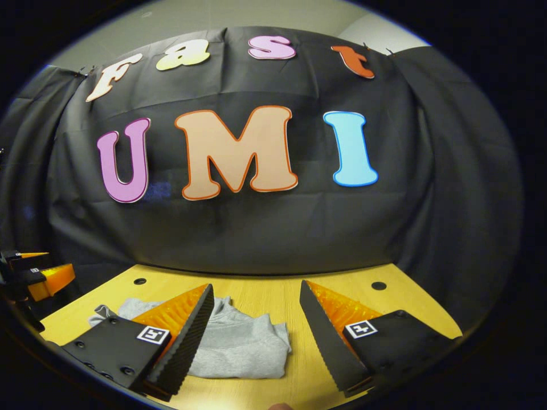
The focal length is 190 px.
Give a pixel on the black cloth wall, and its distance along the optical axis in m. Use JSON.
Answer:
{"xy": [252, 228], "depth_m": 0.537}

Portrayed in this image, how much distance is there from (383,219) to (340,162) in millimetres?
261

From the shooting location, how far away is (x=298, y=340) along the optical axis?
0.990 feet

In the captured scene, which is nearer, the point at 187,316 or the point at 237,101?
the point at 187,316

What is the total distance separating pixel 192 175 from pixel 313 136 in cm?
39.5

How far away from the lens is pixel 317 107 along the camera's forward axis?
525 mm

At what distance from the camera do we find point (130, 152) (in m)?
0.463

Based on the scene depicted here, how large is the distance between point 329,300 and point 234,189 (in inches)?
18.12

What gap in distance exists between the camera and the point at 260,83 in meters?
0.497

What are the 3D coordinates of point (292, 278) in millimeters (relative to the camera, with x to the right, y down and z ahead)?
(74, 296, 603)

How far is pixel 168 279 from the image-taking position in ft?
1.843

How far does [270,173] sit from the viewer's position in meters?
0.522

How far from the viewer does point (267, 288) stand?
544mm

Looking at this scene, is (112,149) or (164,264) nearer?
(112,149)

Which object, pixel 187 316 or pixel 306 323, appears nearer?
pixel 187 316

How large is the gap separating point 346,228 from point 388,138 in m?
0.427

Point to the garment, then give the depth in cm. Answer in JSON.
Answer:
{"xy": [241, 341], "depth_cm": 27.5}

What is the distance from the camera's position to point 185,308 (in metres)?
0.089

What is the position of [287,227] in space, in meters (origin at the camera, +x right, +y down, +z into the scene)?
(0.042, 0.075, 0.538)
